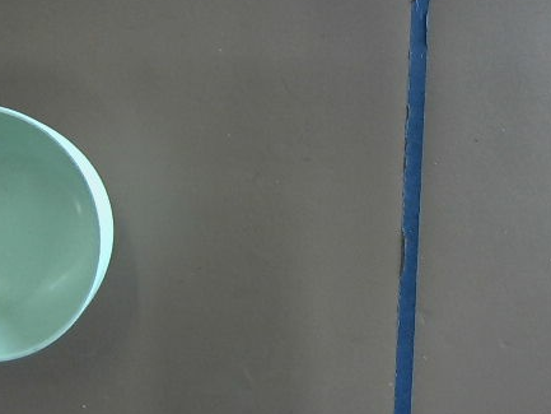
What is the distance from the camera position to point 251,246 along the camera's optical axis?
0.359 m

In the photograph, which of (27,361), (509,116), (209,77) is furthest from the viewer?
(27,361)

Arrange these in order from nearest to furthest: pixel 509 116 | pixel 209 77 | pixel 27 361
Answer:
1. pixel 509 116
2. pixel 209 77
3. pixel 27 361

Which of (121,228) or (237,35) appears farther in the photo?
(121,228)

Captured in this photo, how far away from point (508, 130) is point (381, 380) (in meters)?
0.167

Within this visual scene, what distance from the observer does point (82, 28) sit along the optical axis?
360mm

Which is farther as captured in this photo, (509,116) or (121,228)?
(121,228)

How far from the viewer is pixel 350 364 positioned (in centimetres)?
35.8

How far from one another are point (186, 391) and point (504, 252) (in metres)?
0.211

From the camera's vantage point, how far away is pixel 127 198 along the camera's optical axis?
367mm

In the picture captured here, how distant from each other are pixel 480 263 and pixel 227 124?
0.171m

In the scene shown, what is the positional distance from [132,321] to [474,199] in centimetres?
22.1

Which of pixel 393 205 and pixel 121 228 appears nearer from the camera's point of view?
pixel 393 205

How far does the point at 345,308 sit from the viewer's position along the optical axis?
0.355 metres

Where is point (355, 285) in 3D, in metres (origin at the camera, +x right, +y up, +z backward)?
(0.048, -0.047, -0.353)

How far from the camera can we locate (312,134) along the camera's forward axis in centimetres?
34.7

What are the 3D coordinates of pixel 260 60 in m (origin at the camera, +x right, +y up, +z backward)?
(-0.009, 0.087, -0.347)

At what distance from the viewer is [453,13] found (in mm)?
329

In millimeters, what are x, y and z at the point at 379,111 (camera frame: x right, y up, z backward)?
(61, 56, -340)

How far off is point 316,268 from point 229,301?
57mm

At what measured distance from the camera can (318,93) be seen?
0.344 meters

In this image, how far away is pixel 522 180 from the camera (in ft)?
1.093

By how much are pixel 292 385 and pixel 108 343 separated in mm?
117
